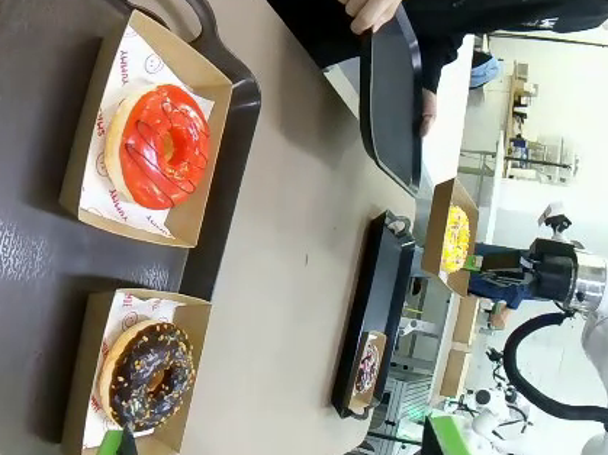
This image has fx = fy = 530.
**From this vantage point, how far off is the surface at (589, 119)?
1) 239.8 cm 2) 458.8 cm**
2)

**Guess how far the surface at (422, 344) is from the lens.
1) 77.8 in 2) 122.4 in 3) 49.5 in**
2)

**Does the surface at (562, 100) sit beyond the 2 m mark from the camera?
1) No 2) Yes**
2)

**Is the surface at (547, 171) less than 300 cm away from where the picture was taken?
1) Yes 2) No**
2)

